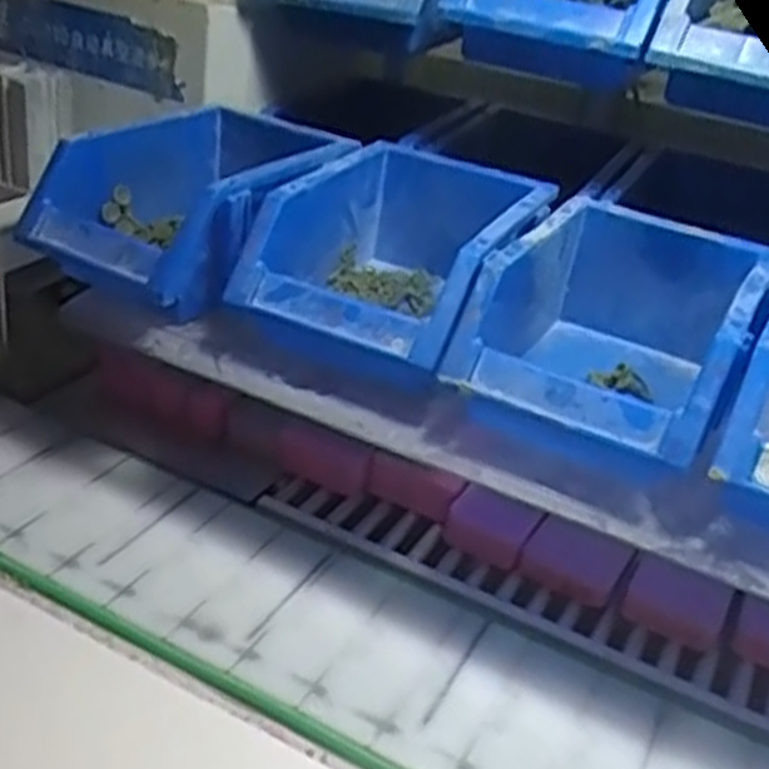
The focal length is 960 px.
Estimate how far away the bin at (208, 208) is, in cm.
57.3
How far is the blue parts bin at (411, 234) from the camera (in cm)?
55.6
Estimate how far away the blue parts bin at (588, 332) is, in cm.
50.2
